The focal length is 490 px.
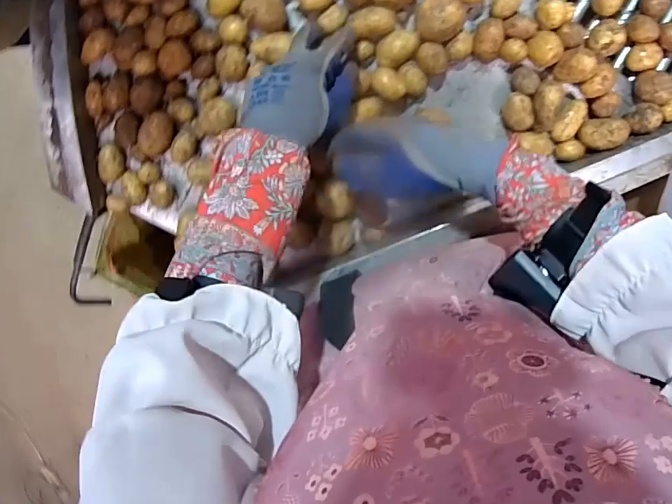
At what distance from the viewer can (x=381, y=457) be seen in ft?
0.671

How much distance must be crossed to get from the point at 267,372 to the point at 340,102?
244mm

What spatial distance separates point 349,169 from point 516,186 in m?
0.142

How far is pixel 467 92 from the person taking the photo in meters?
0.521

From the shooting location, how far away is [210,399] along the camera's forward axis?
0.271 meters

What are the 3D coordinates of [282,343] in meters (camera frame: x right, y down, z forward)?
(-0.038, 0.063, 0.338)

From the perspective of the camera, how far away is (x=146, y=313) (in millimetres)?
308

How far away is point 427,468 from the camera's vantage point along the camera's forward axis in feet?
0.627

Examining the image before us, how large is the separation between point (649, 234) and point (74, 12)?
584 millimetres

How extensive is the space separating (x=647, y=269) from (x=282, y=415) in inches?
10.80

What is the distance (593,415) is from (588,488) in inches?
1.78

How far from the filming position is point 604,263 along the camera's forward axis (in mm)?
300

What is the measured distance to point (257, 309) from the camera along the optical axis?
332 mm

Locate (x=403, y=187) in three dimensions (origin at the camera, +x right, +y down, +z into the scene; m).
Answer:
(0.055, -0.053, 0.394)

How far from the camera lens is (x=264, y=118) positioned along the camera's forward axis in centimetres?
39.0

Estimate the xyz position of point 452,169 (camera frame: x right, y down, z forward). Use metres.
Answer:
(0.091, -0.065, 0.371)

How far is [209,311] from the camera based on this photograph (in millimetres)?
315
